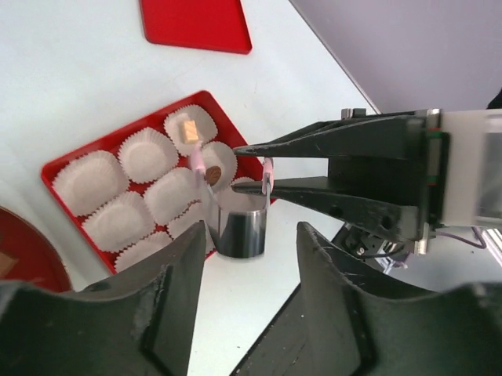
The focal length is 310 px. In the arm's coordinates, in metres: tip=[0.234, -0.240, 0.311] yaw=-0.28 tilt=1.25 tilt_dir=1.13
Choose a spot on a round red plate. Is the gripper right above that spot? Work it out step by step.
Round red plate: at (30, 260)
Going straight down, the gripper lands at: (233, 234)
Offset right in the picture ≈ -0.139 m
Offset up in the picture ≈ 0.008 m, after correcting for the viewing angle (in raw pixels, the point is below the landing spot)
Picture right, in the arm's axes = (cos(yaw), sin(yaw)) = (cos(-0.28), sin(-0.28)) = (0.961, -0.276)
Picture up, in the arm's axes = (-sin(yaw), cos(yaw)) = (0.276, 0.961)
Move = offset right * picture right + offset up * picture up = -0.139 * (0.961, -0.276) + 0.008 * (0.276, 0.961) = (-0.131, 0.046) m
Target = tip + move = (0.234, -0.240) + (-0.131, 0.046) = (0.103, -0.194) m
Distance to move = sqrt((-0.131)^2 + 0.046^2) = 0.139 m
Lined up (within 0.02 m)? 0.139 >= 0.02, so no
